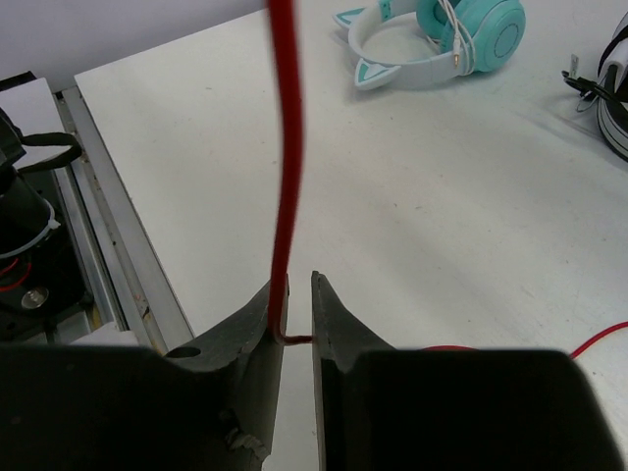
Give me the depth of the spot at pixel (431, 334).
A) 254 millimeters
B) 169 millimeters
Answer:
A) 254 millimeters
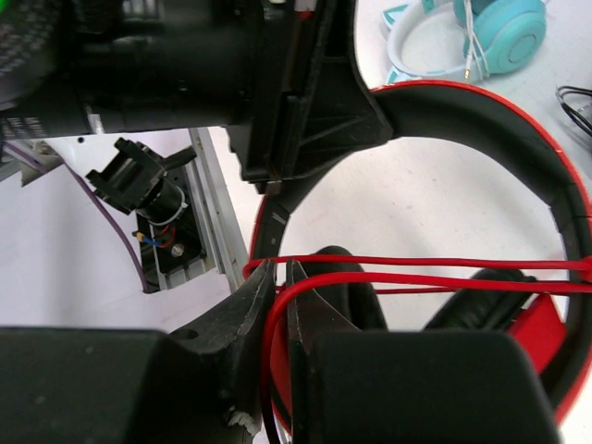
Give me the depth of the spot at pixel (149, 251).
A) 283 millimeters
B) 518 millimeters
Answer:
B) 518 millimeters
